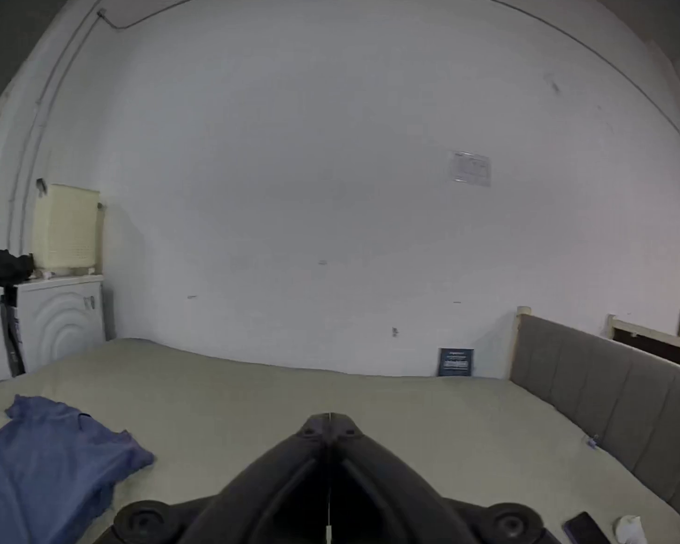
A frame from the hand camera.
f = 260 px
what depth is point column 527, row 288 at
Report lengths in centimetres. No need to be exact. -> Roughly 111cm
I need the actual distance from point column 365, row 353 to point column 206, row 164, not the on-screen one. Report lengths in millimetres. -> Roughly 1191mm
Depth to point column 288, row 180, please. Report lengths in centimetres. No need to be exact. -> Roughly 114cm
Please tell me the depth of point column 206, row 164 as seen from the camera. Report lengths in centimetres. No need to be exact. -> Roughly 115cm
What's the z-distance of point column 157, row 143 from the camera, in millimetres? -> Roughly 1154mm
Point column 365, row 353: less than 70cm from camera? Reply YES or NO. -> NO
